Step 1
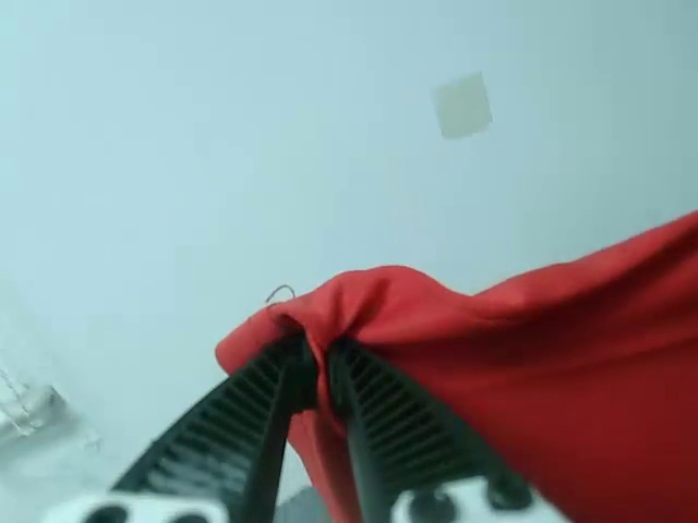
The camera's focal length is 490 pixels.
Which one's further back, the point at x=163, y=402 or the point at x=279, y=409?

The point at x=163, y=402

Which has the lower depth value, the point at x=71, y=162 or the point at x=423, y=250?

The point at x=71, y=162

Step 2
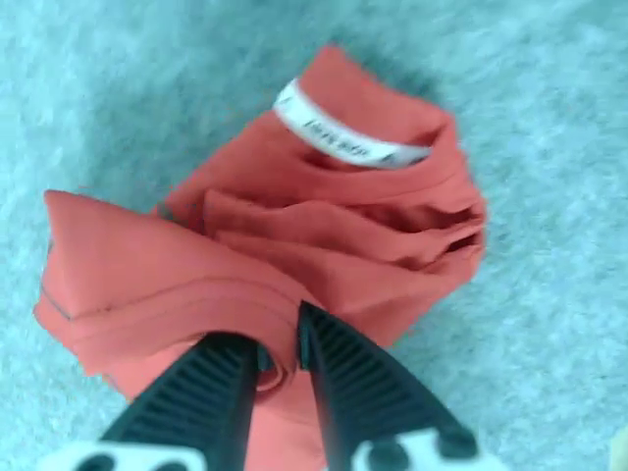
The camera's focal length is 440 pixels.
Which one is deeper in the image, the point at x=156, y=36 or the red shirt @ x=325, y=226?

The point at x=156, y=36

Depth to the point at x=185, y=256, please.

12.3cm

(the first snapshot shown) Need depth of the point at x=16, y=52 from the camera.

44.4cm

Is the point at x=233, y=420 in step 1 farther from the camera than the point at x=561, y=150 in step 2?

No

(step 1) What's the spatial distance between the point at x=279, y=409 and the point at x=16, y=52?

49.4cm

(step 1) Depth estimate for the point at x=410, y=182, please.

53.7cm

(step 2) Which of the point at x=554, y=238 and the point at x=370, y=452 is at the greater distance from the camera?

The point at x=554, y=238

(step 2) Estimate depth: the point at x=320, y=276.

14.8cm

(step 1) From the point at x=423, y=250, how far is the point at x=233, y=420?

47.8cm

